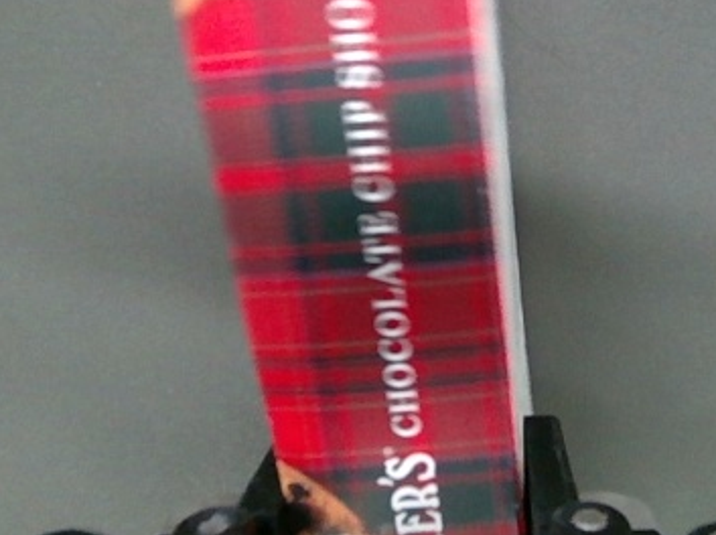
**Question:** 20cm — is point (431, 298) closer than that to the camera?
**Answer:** Yes.

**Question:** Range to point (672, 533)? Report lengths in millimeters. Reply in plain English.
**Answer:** In this image, the depth of point (672, 533) is roughly 229mm.

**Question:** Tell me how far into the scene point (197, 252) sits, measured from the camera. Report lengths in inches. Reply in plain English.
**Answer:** From the lens, point (197, 252) is about 8.5in away.

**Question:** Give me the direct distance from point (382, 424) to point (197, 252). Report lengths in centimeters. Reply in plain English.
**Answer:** Point (382, 424) and point (197, 252) are 10.4cm apart.

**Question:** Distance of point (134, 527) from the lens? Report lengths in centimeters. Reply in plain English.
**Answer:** The distance from the camera to point (134, 527) is 25.4cm.

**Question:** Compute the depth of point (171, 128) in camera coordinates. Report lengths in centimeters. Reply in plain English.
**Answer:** Point (171, 128) appears at a camera distance of 20.4cm.

